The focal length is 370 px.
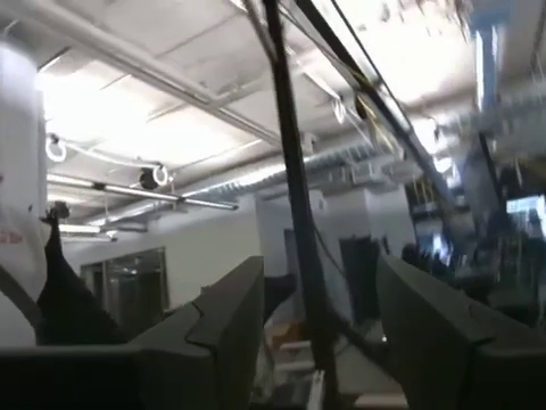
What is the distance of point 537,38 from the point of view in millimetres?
3413

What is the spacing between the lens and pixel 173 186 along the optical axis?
5.634 metres

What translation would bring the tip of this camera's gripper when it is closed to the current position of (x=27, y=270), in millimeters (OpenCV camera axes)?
(-465, 101, 582)

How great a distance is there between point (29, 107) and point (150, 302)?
3.623 meters

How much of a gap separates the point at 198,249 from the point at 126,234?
119.3 centimetres

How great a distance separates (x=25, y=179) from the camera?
2607mm

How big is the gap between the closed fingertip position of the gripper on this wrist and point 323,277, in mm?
684

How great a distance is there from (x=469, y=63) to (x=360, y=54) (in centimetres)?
211.6

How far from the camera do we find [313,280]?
0.773 m

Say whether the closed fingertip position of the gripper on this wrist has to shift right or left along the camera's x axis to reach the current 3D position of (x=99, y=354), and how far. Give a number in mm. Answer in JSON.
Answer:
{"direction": "left", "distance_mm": 31}

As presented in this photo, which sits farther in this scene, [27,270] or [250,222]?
[250,222]

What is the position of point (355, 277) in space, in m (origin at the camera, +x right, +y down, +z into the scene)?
(1.140, 0.998, 5.045)

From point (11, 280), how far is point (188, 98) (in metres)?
3.070

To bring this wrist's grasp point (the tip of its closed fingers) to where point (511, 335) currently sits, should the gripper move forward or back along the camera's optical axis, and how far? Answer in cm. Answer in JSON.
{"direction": "back", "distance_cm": 4.8}

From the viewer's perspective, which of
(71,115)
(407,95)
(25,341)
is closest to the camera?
(25,341)

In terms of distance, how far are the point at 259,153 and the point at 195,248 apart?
181.2 cm

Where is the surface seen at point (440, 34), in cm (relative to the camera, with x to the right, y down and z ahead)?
(147.6, -149.6, 317.4)

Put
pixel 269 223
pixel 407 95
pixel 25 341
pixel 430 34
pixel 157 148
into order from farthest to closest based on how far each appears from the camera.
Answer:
1. pixel 269 223
2. pixel 157 148
3. pixel 407 95
4. pixel 430 34
5. pixel 25 341

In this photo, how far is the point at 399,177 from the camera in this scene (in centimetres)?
504.8

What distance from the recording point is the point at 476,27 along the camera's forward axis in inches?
108.22

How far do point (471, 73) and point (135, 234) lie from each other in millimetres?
5085

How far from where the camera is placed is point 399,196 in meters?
5.006

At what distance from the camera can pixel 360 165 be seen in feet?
17.116

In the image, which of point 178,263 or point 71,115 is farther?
point 178,263

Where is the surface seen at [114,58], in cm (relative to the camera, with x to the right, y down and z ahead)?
(-121.8, -112.4, 287.8)

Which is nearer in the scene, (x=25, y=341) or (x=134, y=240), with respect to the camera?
(x=25, y=341)

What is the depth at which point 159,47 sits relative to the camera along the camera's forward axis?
3.081 metres
